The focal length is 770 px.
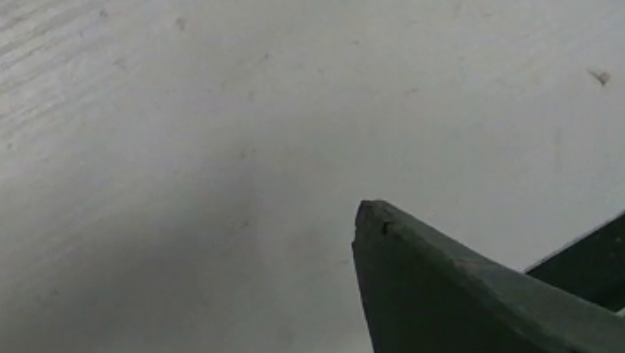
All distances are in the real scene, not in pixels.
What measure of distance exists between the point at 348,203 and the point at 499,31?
2.63 inches

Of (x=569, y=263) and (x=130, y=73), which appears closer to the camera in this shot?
(x=130, y=73)

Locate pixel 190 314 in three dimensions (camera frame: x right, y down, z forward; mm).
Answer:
(-33, 37, 207)

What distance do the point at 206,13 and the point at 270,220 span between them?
0.059 m

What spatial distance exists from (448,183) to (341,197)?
0.103 feet

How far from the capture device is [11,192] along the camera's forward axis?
191 mm

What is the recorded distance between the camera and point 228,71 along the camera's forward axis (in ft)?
0.685

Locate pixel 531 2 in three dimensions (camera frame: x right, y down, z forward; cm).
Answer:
(6.2, -5.1, 23.6)

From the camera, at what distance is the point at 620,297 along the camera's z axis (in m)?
0.247

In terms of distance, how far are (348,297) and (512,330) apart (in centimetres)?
13.1

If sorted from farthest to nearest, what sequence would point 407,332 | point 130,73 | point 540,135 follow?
point 540,135
point 130,73
point 407,332

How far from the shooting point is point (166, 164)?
204 millimetres

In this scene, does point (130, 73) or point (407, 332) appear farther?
point (130, 73)

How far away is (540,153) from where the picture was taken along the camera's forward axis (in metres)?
0.238

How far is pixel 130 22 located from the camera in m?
0.200

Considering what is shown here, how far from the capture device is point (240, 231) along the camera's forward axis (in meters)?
0.211

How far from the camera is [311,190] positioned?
217mm

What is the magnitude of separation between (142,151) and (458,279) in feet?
0.380

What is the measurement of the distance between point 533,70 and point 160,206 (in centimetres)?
11.5

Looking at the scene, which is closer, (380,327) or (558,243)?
(380,327)

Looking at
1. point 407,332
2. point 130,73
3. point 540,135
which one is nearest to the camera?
point 407,332

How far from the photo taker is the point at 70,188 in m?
0.196

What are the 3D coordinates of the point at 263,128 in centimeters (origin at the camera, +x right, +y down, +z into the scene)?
(-1.4, -1.3, 21.2)
